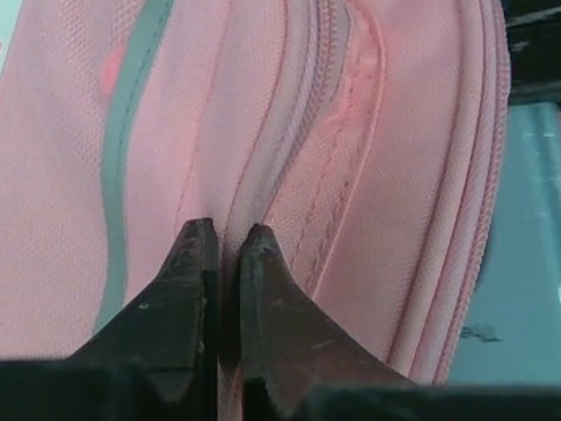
Work out how much farther the bag seen at x=21, y=170 lies from the camera than the surface at x=223, y=43 does. Use mm. Answer: 42 mm
how far between the surface at x=10, y=336 and the bag seen at x=21, y=170
Use mm. Answer: 47 mm
does the camera sit more than 410 mm from the surface at x=83, y=169
True or false? Answer: false
